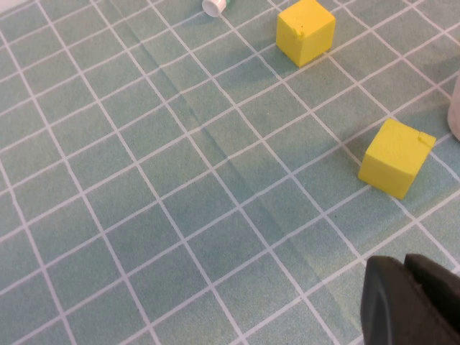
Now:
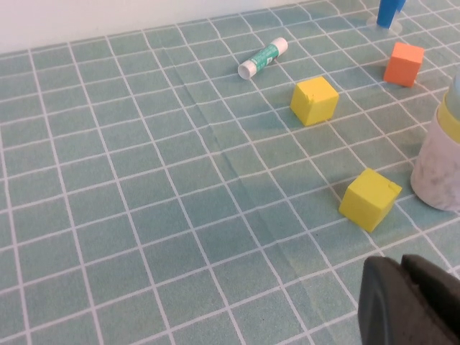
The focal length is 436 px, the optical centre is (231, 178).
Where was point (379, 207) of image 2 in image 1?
[409, 173]
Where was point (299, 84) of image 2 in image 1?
[282, 14]
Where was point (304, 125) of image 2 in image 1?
[298, 66]
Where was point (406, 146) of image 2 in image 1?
[431, 66]
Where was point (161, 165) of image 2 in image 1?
[131, 161]
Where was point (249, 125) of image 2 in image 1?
[230, 81]
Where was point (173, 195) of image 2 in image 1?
[153, 198]
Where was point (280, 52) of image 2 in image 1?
out of view
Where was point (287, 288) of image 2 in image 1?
[309, 297]
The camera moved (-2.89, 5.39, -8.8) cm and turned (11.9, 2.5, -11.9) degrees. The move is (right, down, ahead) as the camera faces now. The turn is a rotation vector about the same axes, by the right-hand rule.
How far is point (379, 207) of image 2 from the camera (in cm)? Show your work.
In image 1: (409, 173)
Lens distortion: small
With the camera's turn undone = (409, 173) rotated by (-11.9, -2.5, 11.9) degrees = (380, 299)
Shift in y = 299 − 207 = 92 px
Pixels from centre = 299 − 178 = 121 px
Depth = (focal length × move down − pixels from centre × move ahead) ÷ shift = (436 × 5.39 − 121 × (-8.8)) ÷ 92 = (2350.04 − (-1064.8)) ÷ 92 = 3414.84 ÷ 92 = 37.1 cm
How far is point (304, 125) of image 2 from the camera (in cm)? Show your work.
In image 1: (298, 66)
Lens distortion: small
With the camera's turn undone = (298, 66) rotated by (-11.9, -2.5, 11.9) degrees = (289, 172)
Shift in y = 172 − 125 = 47 px
Pixels from centre = 172 − 178 = -6 px
Depth = (focal length × move down − pixels from centre × move ahead) ÷ shift = (436 × 5.39 − (-6) × (-8.8)) ÷ 47 = (2350.04 − 52.8) ÷ 47 = 2297.24 ÷ 47 = 48.9 cm
